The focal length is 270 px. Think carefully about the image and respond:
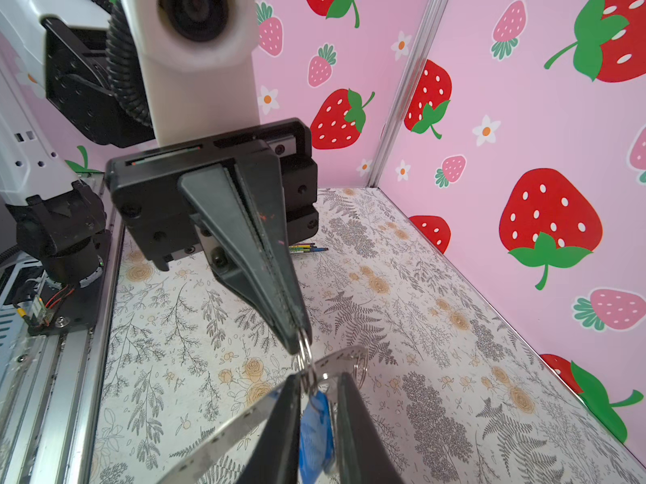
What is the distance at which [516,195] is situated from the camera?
0.58 metres

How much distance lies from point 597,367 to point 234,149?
688 millimetres

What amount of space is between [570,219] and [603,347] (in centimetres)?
21.4

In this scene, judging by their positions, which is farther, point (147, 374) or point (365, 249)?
point (365, 249)

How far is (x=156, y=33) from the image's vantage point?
8.6 cm

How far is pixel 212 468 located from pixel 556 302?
634 millimetres

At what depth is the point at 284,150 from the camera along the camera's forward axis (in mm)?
153

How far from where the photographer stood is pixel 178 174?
0.383 ft

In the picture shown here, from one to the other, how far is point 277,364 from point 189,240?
1.012 feet

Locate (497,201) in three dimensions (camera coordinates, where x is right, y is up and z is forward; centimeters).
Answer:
(39.5, 8.8, 62.1)

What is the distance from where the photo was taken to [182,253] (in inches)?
6.24

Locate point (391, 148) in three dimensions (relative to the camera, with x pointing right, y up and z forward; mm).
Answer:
(224, 292, 897)

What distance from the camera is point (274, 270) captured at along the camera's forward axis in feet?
0.35

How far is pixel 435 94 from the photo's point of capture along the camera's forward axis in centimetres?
73.9

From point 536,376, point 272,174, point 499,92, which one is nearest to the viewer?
point 272,174

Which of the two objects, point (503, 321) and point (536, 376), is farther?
point (503, 321)

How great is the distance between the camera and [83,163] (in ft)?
2.00
